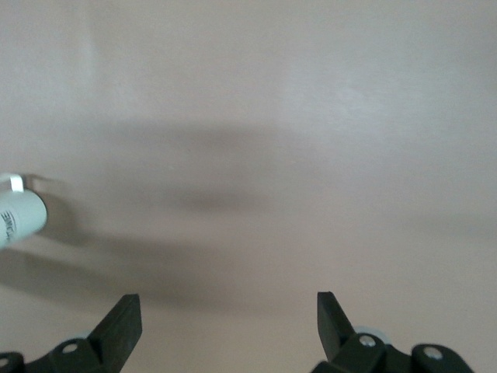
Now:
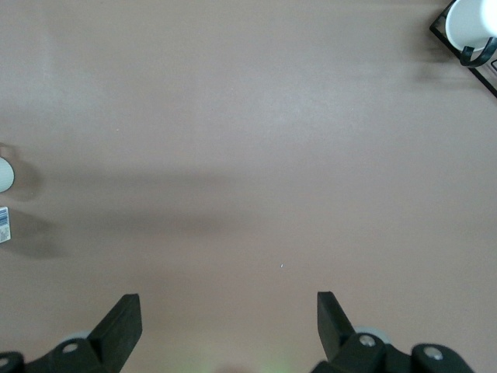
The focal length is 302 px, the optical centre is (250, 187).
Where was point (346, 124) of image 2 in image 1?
[486, 181]
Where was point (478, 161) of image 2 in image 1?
out of view
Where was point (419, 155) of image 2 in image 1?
out of view
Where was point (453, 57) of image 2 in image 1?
out of view
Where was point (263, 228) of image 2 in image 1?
[348, 305]
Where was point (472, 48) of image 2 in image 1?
out of view
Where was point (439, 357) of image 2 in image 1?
on the gripper
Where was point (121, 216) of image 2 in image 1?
[168, 272]
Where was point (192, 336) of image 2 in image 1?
out of view
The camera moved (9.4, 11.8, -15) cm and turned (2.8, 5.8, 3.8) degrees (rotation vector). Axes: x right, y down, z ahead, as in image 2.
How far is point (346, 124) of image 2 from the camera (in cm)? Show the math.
Match in image 1: (486, 181)
Lens distortion: small
Without the rotation = (486, 181) rotated by (-2.8, -5.8, -3.8) degrees = (440, 182)
Parallax in x = 440 - 346 = 94 px
Pixels from centre = 440 - 250 = 190 px
Depth = (focal length * move right - pixels from centre * move ahead) / parallax = (302 * 9.4 - 190 * (-15)) / 94 = (2838.8 - (-2850)) / 94 = 5688.8 / 94 = 60.5 cm
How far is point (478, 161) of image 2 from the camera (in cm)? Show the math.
Match in image 1: out of view, so can't triangulate
Depth ≈ 61.1 cm
